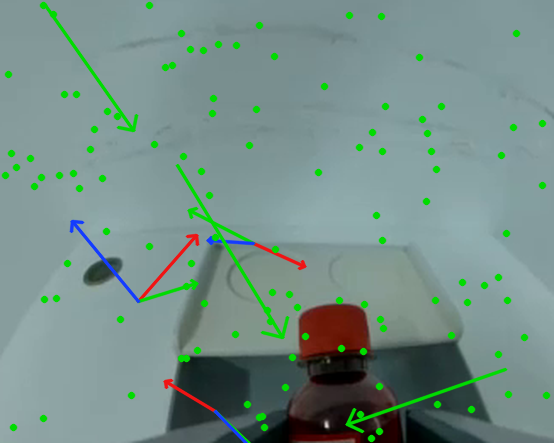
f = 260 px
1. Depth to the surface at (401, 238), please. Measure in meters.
0.386
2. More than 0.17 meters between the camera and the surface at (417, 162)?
Yep.
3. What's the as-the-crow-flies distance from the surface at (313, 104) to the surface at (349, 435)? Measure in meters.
0.367
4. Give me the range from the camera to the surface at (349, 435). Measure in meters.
0.060
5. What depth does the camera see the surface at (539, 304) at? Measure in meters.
0.245
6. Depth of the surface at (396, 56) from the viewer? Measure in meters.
0.312
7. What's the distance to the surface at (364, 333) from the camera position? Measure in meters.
0.086
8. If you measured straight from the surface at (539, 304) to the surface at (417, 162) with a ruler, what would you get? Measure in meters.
0.305
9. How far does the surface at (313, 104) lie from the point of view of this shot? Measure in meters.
0.348
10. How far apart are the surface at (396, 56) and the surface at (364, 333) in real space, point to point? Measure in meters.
0.373
